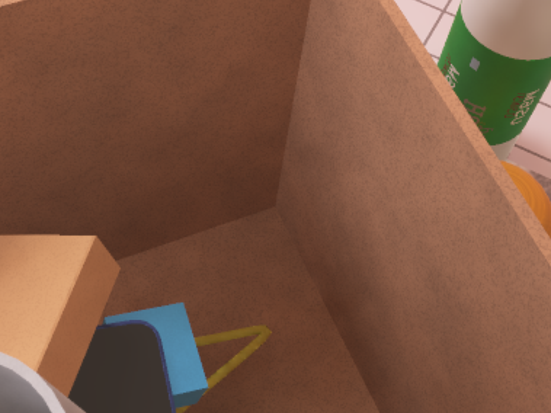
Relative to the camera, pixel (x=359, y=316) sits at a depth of 46.2cm.
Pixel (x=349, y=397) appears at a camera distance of 48.3cm.
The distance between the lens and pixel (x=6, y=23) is 32.7cm.
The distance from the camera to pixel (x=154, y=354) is 37.2cm.
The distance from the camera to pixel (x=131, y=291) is 50.3cm.
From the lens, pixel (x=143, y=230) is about 49.7cm away.
